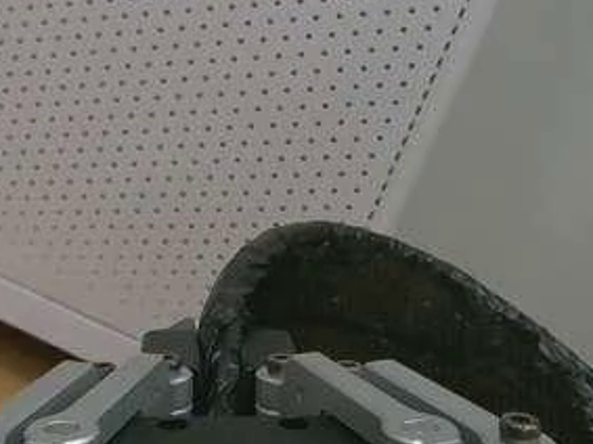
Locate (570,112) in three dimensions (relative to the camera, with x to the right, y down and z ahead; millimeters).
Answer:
(356, -146, 1143)

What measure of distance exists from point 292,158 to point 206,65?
0.349 feet

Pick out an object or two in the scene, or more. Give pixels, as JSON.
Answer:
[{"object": "black trash bin", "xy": [487, 354]}]

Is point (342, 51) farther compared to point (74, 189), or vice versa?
point (74, 189)

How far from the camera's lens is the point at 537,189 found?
1178 mm

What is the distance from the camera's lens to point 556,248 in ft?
3.931

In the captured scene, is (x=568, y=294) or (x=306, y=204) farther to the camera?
(x=568, y=294)

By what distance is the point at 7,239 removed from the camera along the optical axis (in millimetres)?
758

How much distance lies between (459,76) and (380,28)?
76 millimetres

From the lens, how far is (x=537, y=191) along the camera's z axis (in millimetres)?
1179

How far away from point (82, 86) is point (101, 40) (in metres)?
0.045

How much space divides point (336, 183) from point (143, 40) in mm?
204

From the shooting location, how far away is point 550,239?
1.195 meters

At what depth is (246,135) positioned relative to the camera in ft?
2.309

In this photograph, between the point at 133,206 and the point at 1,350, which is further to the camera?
the point at 1,350

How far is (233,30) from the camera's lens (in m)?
0.680

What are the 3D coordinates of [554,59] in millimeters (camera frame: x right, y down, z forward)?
(332, -214, 1127)

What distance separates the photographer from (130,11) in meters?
0.684
